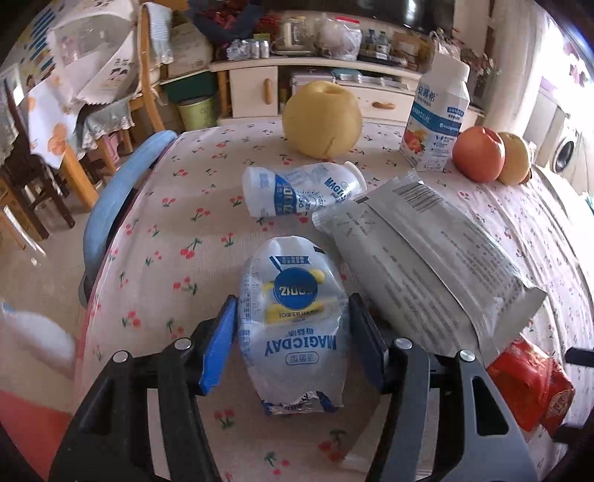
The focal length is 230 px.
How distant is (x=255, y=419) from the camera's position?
0.087m

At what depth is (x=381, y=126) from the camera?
0.284 meters

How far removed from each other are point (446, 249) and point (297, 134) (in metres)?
0.160

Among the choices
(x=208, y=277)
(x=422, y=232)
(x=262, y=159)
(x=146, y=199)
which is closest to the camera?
(x=422, y=232)

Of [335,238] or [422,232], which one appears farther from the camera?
[335,238]

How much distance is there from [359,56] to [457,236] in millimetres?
1299

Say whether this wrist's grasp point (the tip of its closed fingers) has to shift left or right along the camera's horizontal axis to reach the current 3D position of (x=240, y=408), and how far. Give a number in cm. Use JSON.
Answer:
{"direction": "left", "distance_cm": 2.7}

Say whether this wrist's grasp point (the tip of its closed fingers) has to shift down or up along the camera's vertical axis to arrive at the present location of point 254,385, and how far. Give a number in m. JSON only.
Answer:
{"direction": "down", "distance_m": 0.030}

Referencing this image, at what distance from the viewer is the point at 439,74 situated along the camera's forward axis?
0.138 meters

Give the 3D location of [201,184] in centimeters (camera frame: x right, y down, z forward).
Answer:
(-8.6, -5.4, 19.6)

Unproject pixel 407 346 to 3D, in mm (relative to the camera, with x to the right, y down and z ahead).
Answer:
(41, 38, 69)

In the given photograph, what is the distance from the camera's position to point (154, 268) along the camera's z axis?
14.0 centimetres

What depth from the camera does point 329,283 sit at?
10.9 cm

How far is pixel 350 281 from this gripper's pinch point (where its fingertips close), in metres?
0.037

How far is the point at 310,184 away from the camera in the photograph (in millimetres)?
162

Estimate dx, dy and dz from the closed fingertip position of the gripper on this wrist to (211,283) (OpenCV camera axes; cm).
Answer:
(-5.1, -0.9, 0.5)

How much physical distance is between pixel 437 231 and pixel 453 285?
0.112 ft

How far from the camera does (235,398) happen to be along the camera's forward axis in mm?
94

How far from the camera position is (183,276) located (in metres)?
0.137

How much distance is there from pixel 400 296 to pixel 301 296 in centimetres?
4.6

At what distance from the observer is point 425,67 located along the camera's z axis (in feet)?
2.960

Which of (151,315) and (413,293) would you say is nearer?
(413,293)

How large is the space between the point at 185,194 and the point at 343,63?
115.6 centimetres

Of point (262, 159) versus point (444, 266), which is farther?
point (262, 159)

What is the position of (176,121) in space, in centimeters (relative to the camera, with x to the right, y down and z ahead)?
(-71.6, -74.4, 111.9)

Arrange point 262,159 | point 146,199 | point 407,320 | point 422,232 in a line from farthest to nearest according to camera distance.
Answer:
point 262,159, point 146,199, point 422,232, point 407,320

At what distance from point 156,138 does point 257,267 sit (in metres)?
0.251
